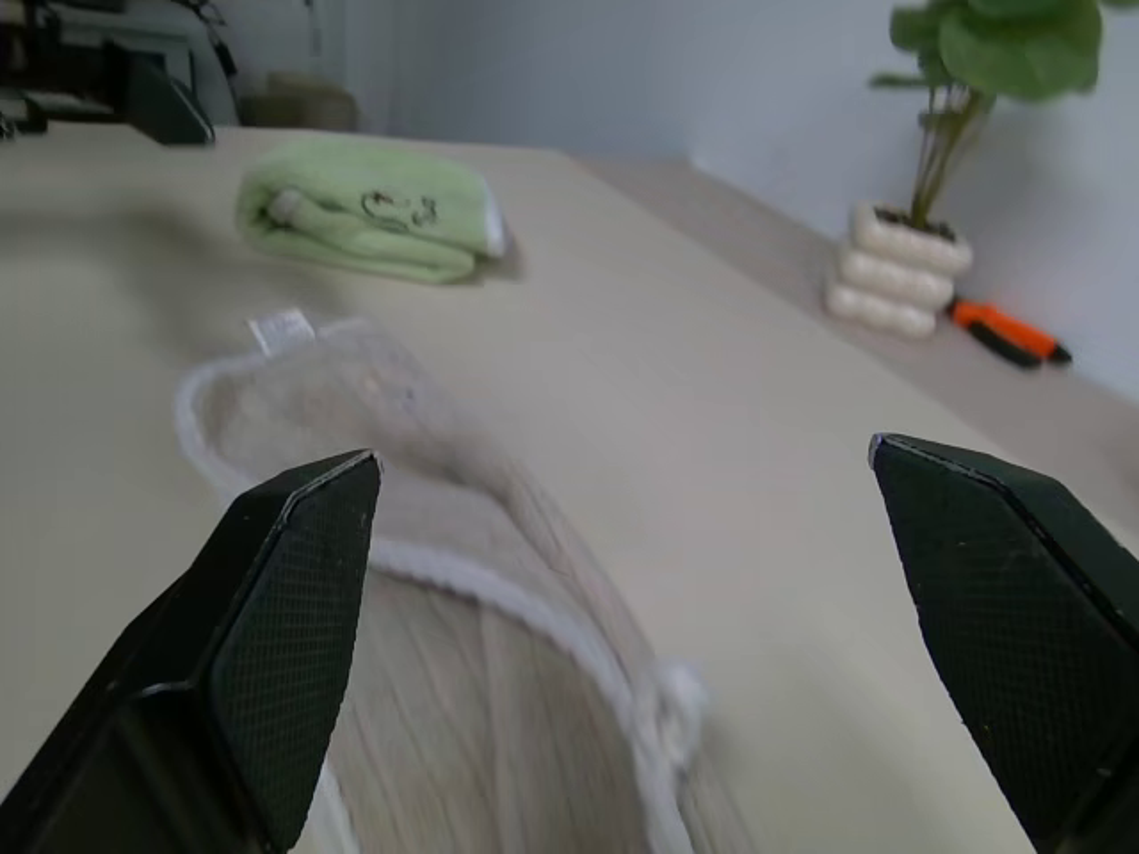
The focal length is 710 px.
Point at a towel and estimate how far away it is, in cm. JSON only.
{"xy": [353, 203], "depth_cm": 44.1}
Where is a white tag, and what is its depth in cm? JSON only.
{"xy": [282, 330], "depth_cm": 32.4}
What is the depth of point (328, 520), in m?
0.081
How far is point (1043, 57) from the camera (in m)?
0.430
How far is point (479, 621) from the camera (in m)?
0.230
